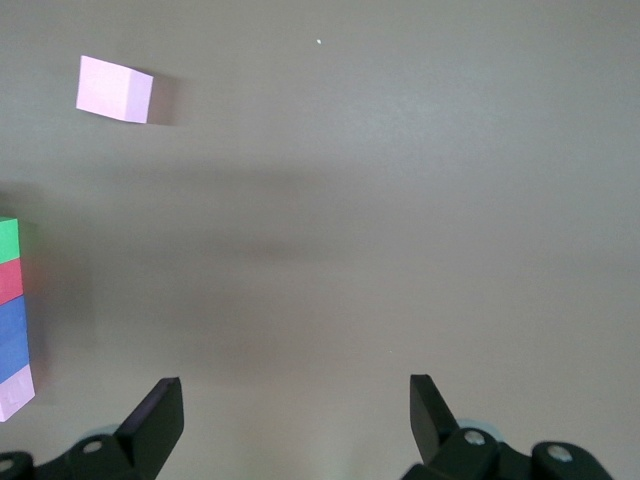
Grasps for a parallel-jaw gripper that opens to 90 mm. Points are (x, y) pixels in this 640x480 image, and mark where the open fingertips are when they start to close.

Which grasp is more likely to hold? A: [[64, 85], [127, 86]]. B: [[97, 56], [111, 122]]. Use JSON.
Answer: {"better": "B", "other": "finger_hits_object"}

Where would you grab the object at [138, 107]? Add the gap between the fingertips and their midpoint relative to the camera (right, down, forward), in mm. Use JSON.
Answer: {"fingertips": [[106, 122], [133, 62]], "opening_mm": 84, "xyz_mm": [-258, -189, 488]}

